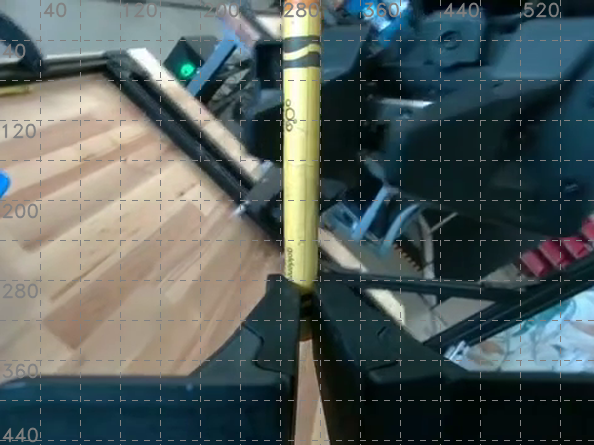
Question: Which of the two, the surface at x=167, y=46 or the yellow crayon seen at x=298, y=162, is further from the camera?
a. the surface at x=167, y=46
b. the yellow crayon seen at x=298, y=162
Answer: a.

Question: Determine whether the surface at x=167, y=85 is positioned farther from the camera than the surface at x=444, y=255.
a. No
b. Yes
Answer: a.

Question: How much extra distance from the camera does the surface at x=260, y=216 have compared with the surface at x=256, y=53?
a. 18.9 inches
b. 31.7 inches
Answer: a.

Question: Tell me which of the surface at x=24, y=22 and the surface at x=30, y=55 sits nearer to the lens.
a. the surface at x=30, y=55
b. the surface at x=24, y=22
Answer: a.

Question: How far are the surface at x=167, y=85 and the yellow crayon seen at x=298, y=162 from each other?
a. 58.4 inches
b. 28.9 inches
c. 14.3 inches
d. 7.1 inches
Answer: b.

